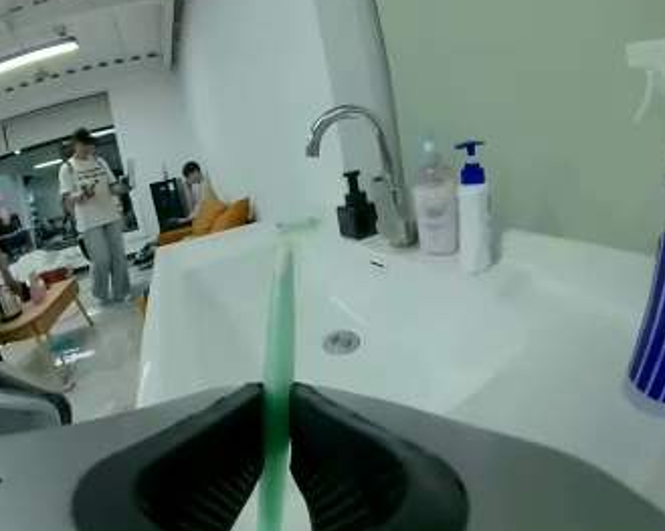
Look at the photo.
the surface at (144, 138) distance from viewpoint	3433 mm
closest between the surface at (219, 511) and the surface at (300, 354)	the surface at (219, 511)
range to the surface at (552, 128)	471 mm
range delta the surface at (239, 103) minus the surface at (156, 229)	-2437 mm
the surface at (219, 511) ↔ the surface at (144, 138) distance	4561 mm
